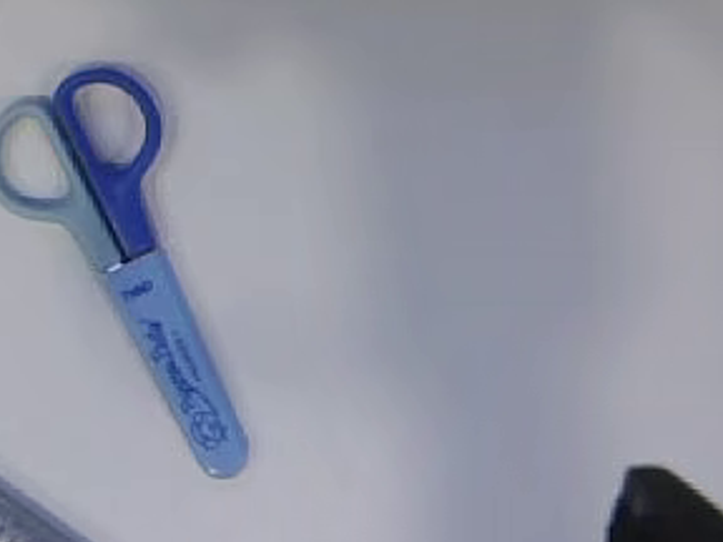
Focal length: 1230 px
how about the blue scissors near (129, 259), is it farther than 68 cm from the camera No.
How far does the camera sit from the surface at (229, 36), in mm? 352 mm.
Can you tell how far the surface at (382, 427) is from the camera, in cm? 35.8 cm.
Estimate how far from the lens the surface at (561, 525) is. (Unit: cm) 36.0 cm.
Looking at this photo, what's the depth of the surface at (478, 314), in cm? 35.7 cm.
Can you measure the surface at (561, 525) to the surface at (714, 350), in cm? 6.7 cm.
